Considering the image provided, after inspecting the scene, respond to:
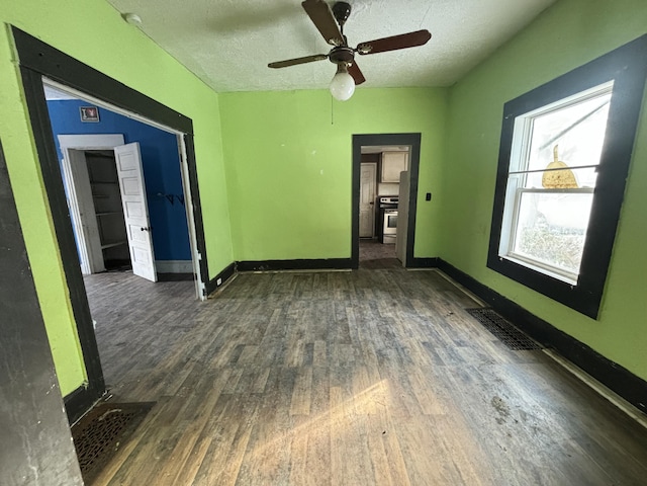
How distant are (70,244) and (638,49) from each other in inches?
141

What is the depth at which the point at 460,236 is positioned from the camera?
355 centimetres

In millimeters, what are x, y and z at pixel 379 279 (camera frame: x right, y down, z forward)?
(839, 551, 3832)

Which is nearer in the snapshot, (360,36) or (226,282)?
(360,36)

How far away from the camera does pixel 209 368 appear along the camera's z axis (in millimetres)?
1987

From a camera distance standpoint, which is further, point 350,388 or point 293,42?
point 293,42

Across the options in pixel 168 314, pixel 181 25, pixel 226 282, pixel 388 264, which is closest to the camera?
pixel 181 25

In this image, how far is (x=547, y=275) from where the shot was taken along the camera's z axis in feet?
7.02

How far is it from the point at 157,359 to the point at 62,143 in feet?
13.3

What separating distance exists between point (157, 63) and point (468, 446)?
378cm

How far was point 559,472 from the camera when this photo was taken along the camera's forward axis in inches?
47.6

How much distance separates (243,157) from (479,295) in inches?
148

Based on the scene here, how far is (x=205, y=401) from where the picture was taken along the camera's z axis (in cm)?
167

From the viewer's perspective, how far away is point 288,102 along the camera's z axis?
3.79 metres

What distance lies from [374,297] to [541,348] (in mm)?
1615

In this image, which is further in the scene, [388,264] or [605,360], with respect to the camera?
[388,264]

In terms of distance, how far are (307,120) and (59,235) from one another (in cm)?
323

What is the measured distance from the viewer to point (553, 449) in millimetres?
1316

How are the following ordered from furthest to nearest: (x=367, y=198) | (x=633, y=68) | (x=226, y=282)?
(x=367, y=198), (x=226, y=282), (x=633, y=68)

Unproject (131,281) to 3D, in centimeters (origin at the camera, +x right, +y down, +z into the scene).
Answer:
(-294, 60, 394)

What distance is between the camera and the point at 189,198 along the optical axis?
9.97ft

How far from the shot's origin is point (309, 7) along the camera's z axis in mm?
1486

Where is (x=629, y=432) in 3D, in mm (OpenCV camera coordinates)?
(1661, 1029, 1393)
